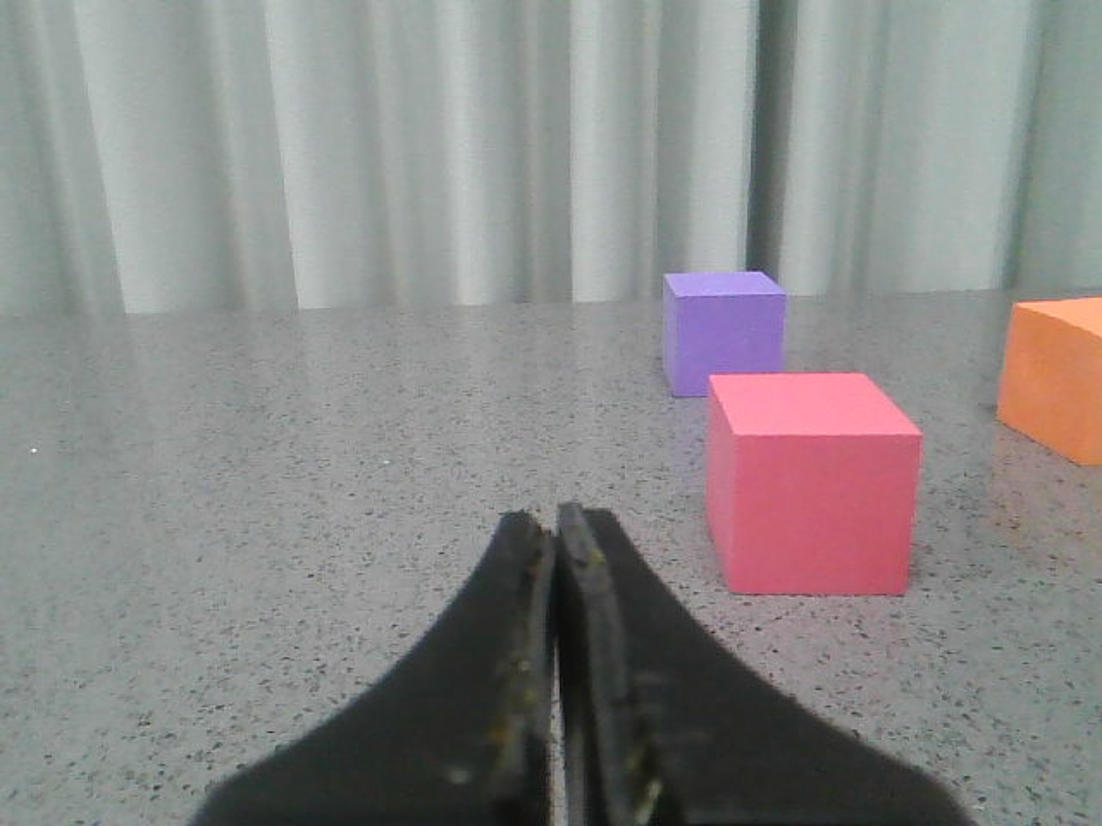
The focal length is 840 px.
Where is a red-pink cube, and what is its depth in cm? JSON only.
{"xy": [813, 451], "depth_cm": 27.7}
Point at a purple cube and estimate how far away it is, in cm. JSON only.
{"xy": [725, 317], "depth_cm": 46.8}
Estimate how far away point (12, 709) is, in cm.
25.0
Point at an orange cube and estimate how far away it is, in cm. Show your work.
Pixel: (1051, 394)
Edges: (1049, 302), (1049, 446)
Span in the image = 446 - 302 = 144 px
Actual span ≈ 6.9 cm
Distance = focal length · actual span / span in the image = 840 · 6.9 / 144 = 40.2 cm
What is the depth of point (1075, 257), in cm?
72.4
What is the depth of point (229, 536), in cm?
34.5
